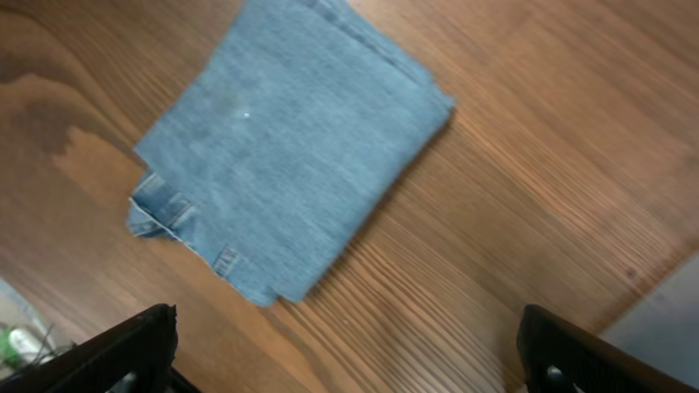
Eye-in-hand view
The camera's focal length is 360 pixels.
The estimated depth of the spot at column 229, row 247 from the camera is 27.2 centimetres.
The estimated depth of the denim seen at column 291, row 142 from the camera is 26.1 centimetres.
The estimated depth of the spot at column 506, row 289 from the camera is 30.1 centimetres.
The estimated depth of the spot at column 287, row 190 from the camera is 26.5 centimetres.
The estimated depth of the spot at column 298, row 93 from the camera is 25.7 centimetres.
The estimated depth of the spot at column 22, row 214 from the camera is 35.5 centimetres.
